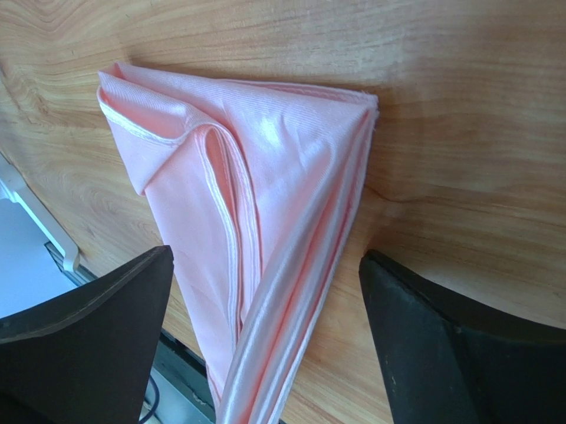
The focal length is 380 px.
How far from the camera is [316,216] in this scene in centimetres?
13.1

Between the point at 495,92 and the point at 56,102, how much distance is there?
1.067ft

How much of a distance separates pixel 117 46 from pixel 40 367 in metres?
0.184

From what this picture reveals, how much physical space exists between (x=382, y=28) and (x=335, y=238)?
0.067 metres

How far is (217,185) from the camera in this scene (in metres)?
0.174

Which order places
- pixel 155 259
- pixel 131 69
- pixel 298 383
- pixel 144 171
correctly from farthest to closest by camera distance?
pixel 298 383 → pixel 144 171 → pixel 131 69 → pixel 155 259

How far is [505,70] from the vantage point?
9.0 centimetres

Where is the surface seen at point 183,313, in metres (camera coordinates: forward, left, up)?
(0.367, 0.098, -0.099)

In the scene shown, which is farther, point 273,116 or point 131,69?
point 131,69

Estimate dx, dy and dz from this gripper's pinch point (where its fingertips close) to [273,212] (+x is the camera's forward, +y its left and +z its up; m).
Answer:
(0.007, -0.002, 0.017)

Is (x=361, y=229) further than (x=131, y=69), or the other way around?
(x=131, y=69)

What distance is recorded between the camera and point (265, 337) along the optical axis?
5.91 inches

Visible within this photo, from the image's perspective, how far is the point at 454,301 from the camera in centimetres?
9.0

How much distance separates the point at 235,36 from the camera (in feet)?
0.456

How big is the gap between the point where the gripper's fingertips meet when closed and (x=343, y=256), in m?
0.034

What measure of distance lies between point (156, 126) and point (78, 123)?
0.150 metres

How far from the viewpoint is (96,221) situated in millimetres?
410

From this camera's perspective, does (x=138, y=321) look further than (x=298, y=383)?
No

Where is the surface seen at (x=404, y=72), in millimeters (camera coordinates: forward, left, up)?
(105, -33, 39)

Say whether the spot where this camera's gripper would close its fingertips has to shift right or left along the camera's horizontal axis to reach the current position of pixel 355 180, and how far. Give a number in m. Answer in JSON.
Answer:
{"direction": "right", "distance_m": 0.030}

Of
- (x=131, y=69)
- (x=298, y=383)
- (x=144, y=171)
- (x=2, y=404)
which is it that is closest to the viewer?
(x=2, y=404)

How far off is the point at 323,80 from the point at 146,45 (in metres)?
0.104

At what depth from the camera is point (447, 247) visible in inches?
4.93

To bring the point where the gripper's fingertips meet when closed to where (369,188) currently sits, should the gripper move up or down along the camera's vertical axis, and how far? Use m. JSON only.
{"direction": "up", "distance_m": 0.025}

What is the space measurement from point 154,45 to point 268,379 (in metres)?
0.159

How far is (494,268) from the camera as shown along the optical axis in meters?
0.118

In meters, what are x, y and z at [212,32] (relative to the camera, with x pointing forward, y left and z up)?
(0.146, 0.027, 0.070)
